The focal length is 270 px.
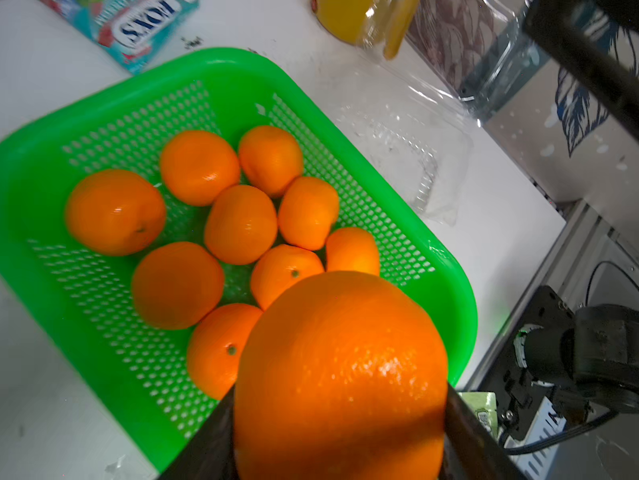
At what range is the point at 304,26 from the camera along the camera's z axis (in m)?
0.44

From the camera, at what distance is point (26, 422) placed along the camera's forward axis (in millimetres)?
248

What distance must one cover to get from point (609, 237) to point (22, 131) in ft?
2.58

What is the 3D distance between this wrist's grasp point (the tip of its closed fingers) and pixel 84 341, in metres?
0.19

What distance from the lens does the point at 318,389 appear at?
6.5cm

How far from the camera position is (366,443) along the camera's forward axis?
0.06m

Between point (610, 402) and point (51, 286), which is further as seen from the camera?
point (610, 402)

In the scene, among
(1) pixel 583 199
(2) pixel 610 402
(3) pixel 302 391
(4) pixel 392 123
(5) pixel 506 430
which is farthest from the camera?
(1) pixel 583 199

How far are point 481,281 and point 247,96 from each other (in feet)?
1.25

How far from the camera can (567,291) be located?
398mm

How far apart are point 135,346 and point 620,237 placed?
0.73 m

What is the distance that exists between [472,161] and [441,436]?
46.4 centimetres

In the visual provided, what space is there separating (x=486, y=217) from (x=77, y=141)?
497 mm

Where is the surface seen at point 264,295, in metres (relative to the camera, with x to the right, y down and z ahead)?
(-0.050, 0.049, 0.259)

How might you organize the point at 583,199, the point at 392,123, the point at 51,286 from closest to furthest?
the point at 51,286
the point at 392,123
the point at 583,199

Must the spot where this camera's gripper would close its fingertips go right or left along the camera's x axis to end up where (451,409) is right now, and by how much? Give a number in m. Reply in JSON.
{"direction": "right", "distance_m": 0.027}

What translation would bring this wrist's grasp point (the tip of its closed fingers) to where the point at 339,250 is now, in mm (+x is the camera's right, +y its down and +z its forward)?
(13, -39, 174)

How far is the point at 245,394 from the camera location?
0.231 feet

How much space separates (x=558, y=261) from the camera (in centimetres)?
41.2

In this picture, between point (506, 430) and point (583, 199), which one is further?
point (583, 199)

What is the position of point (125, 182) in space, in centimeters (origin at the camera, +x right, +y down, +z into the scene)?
(-17.1, -4.8, 25.1)

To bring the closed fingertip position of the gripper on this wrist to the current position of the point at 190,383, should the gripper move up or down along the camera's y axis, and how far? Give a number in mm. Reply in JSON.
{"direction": "down", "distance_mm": 65}

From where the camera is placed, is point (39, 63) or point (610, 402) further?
point (39, 63)

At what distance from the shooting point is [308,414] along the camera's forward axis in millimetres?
64

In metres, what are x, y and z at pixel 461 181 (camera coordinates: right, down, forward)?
(0.229, -0.089, 0.417)

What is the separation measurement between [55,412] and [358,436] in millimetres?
317

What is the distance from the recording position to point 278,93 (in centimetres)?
28.6
